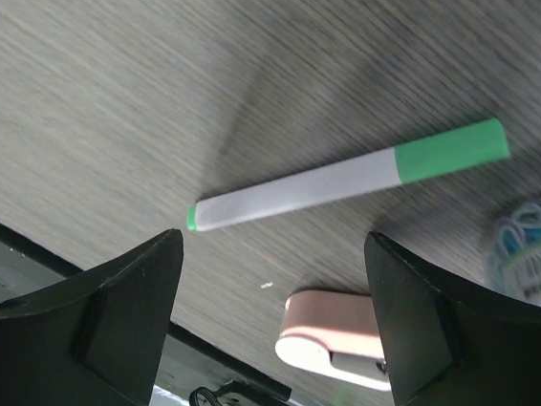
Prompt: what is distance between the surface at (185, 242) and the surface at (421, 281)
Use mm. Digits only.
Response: 129

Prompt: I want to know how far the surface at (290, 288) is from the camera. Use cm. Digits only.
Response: 19.4

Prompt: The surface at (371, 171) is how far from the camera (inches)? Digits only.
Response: 4.9

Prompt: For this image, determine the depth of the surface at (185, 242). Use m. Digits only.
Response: 0.192

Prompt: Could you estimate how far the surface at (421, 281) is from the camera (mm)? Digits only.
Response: 91

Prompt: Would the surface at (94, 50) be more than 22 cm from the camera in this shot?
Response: No

